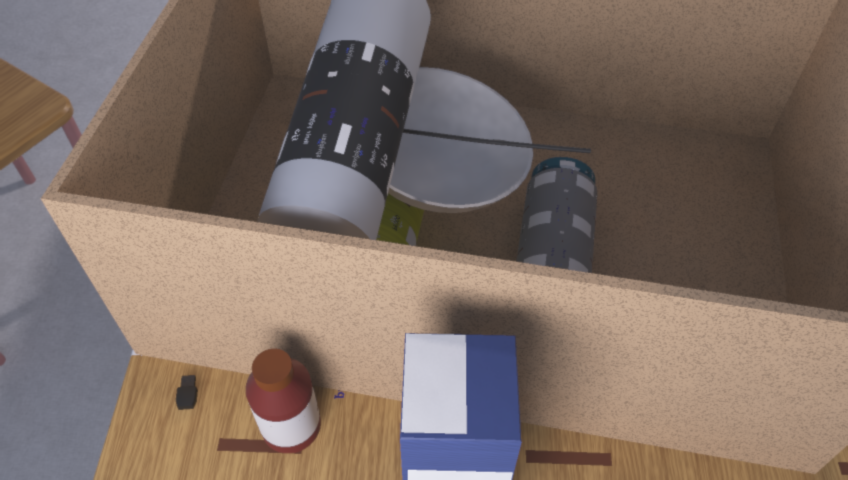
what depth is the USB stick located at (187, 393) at 67.1 cm
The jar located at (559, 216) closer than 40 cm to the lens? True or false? false
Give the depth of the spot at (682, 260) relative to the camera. 76.5 cm
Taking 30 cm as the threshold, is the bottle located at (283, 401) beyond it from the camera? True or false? true
